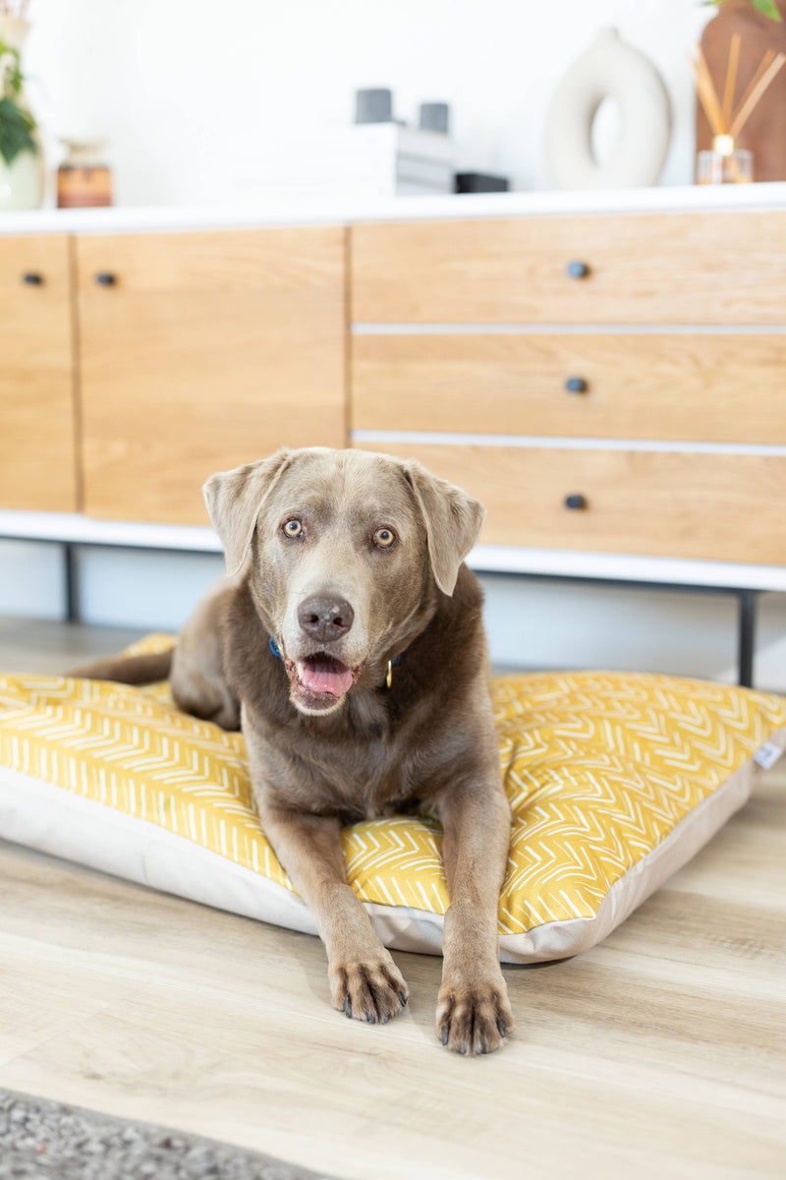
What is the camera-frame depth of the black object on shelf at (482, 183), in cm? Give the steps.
Opposite edges: (454, 182), (509, 182)
Real size across the line of sight ≈ 14.5 cm
Size in pixels = 509 - 454 = 55 px
Focal length ≈ 1230 px
Distance = focal length * real size / size in pixels = 1230 * 14.5 / 55 = 324.3 cm
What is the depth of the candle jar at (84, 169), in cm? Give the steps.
Opposite edges: (84, 139), (84, 207)
Real size across the line of sight ≈ 19.2 cm
Size in pixels = 207 - 139 = 68 px
Distance = focal length * real size / size in pixels = 1230 * 19.2 / 68 = 347.3 cm
